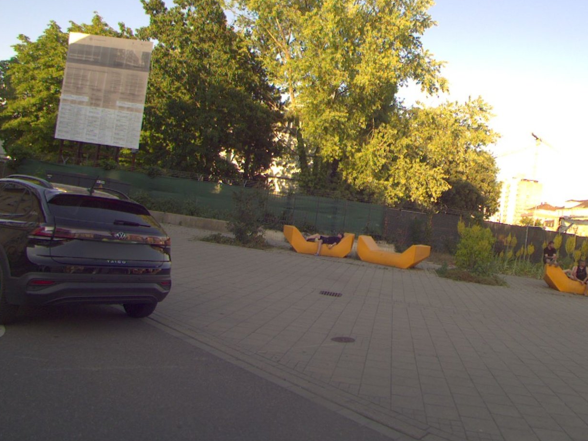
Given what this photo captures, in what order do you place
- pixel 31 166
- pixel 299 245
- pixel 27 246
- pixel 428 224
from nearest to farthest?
pixel 27 246, pixel 299 245, pixel 428 224, pixel 31 166

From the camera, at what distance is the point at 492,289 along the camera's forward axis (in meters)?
14.5

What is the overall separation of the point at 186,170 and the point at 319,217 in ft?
48.6

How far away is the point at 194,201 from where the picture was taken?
2418 cm

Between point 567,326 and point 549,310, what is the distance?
71.6 inches

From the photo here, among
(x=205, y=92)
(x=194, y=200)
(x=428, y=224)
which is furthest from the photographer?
(x=205, y=92)

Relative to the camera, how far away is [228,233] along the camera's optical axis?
2258 centimetres

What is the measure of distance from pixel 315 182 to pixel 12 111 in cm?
3185

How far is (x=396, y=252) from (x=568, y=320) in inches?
323

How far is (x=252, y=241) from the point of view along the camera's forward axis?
18.8m

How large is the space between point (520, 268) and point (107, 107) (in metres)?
24.0

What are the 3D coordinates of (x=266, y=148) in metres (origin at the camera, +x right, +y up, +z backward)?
(-2.21, 5.89, -40.66)

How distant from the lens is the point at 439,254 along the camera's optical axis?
2275 centimetres

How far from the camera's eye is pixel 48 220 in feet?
16.6

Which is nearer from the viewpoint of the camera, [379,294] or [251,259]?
[379,294]

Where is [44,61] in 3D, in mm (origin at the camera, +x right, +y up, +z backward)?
(-22414, 14002, -46614)

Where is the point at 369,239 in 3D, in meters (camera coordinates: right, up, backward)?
(3.03, -0.75, -18.81)

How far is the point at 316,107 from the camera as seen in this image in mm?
33835

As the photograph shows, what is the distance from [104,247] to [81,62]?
90.1 feet

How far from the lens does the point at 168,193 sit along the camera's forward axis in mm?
26441

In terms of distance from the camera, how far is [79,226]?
5.18 meters

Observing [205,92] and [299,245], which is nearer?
[299,245]

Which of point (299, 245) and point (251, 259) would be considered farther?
point (299, 245)
